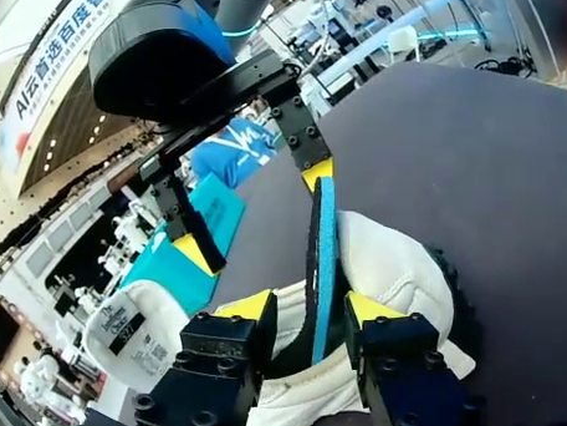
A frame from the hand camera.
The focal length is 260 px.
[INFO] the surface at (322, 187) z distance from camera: 12 cm.
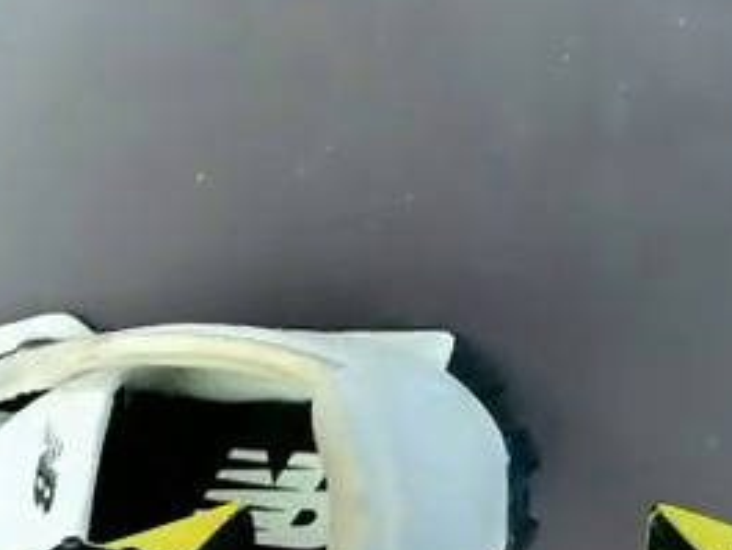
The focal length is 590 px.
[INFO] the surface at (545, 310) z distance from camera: 19 cm.
